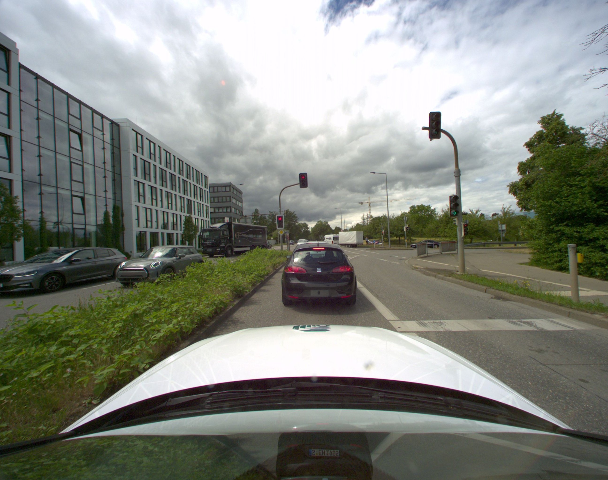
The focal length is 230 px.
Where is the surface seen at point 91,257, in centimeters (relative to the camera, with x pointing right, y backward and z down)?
(-835, -876, 73)

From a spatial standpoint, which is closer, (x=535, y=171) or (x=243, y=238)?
(x=535, y=171)

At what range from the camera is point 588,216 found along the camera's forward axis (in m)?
8.74

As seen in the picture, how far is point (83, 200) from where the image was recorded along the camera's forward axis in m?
25.4

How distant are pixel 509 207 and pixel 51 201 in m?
76.5

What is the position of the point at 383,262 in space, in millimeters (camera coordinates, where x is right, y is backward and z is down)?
(4812, -14495, 1526)

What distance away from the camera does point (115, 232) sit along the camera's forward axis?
29.3 metres

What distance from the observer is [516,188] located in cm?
1965

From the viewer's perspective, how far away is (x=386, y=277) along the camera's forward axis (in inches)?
354

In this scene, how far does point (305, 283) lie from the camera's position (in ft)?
16.2

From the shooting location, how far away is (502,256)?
1567 cm

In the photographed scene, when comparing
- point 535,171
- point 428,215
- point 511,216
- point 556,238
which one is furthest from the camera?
point 428,215

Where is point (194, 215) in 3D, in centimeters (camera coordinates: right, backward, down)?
(-2398, -4813, -491)

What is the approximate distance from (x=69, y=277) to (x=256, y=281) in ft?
22.4

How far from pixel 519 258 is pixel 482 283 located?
35.7 feet

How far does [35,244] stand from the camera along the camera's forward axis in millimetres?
21367

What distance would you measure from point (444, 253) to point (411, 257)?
15.4 ft

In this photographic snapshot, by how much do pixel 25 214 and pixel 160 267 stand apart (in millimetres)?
14714

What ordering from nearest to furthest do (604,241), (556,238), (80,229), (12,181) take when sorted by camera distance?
(604,241), (556,238), (12,181), (80,229)

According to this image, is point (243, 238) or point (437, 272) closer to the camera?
point (437, 272)

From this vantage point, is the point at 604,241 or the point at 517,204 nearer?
the point at 604,241

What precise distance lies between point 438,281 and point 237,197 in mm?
78577

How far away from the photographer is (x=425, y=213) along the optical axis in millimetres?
61977
